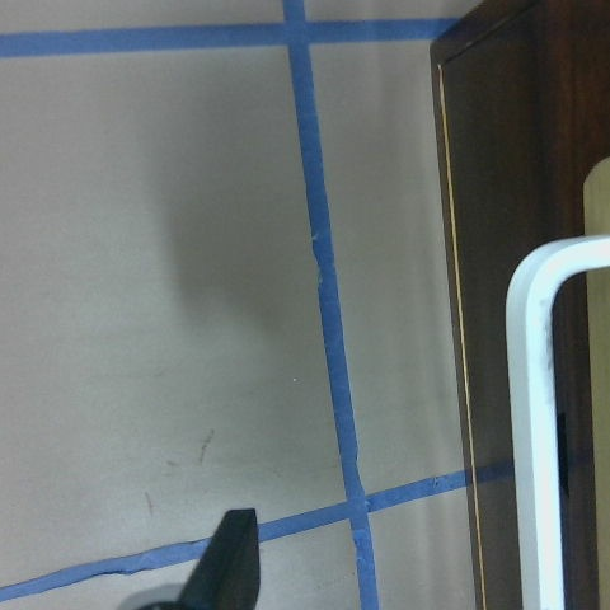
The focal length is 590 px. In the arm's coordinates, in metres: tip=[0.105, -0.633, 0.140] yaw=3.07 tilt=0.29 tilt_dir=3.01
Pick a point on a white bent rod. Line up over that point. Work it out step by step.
White bent rod: at (555, 261)
Going straight down, the gripper lands at: (331, 384)
Offset right in the image ≈ 0.031 m
Offset up in the image ≈ 0.069 m
Image right, in the arm's axes = (cos(yaw), sin(yaw)) = (cos(3.07), sin(3.07)) = (-0.997, 0.072)
Image up, in the arm's axes = (-sin(yaw), cos(yaw)) = (-0.072, -0.997)
Move = offset right * image right + offset up * image up = 0.031 * (-0.997, 0.072) + 0.069 * (-0.072, -0.997) = (-0.036, -0.067) m
New position = tip + move = (0.105, -0.633) + (-0.036, -0.067) = (0.069, -0.700) m
Length of the move = sqrt((-0.036)^2 + (-0.067)^2) = 0.076 m
Lined up before moving (within 0.02 m)? 0.076 >= 0.02, so no
